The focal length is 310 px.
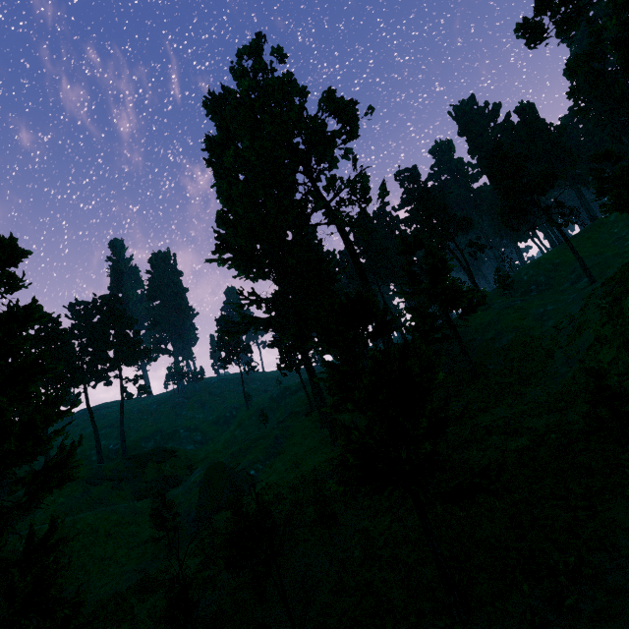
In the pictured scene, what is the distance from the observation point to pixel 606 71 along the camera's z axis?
103 ft

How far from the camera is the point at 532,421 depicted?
18.6 m

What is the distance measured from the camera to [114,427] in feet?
256

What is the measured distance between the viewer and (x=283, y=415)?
64938 mm

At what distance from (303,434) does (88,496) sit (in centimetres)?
3300

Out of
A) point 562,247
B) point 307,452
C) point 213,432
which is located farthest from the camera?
point 213,432

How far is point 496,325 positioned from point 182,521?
146ft

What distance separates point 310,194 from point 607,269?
44.6 m

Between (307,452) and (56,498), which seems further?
(56,498)

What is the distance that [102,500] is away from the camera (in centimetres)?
4694

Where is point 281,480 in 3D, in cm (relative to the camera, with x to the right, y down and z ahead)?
(-372, 1869, 3550)

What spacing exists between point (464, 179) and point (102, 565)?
9472cm

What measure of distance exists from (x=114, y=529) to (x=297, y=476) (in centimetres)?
2314

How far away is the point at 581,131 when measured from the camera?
74188 millimetres

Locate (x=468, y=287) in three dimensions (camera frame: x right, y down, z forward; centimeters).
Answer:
(1546, -272, 3161)

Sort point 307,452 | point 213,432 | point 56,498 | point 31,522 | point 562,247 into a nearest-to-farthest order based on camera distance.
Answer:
point 31,522 → point 307,452 → point 56,498 → point 562,247 → point 213,432

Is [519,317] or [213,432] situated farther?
[213,432]

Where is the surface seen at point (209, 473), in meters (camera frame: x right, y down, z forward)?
(-12.73, 19.30, 38.25)

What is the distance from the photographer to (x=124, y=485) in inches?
2042

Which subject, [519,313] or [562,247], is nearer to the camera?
[519,313]

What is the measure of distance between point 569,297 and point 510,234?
4733cm

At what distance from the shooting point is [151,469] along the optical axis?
5631cm

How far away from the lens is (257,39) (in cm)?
4919
